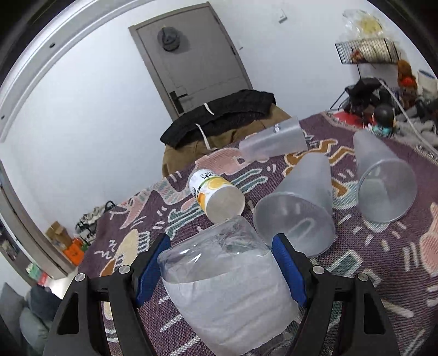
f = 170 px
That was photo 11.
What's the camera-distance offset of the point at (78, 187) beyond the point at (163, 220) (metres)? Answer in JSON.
{"value_m": 1.11}

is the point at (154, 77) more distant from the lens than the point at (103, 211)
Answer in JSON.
{"value": false}

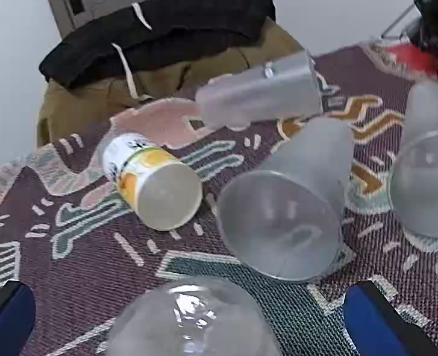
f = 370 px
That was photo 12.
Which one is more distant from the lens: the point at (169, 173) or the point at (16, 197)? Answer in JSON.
{"value": "point at (16, 197)"}

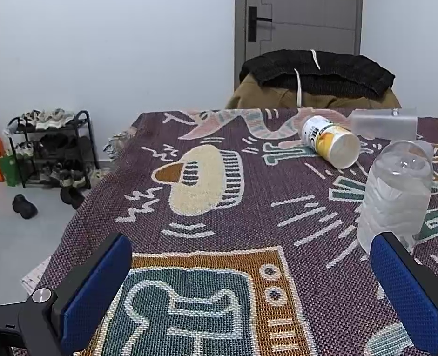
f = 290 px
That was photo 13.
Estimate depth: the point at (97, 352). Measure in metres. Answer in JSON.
{"value_m": 0.18}

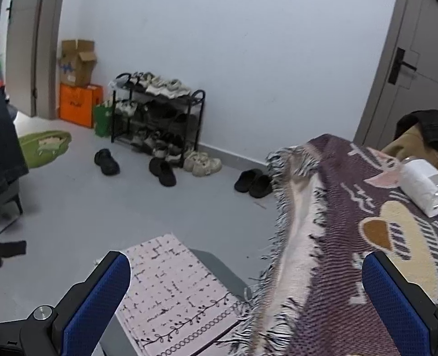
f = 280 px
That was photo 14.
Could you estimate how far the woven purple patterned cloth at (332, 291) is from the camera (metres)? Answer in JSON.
{"value_m": 0.18}

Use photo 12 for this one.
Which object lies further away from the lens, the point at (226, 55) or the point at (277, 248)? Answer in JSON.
{"value": "point at (226, 55)"}

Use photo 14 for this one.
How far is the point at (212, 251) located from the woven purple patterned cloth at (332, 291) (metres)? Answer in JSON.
{"value_m": 1.13}

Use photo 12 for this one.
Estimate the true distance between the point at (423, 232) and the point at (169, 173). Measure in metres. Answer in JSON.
{"value_m": 0.21}

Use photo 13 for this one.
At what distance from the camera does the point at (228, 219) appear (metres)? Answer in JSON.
{"value_m": 0.34}

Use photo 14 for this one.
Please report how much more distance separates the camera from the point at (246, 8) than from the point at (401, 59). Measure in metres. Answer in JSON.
{"value_m": 0.21}

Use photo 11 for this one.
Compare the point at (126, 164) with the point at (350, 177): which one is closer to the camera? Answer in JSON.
{"value": "point at (350, 177)"}

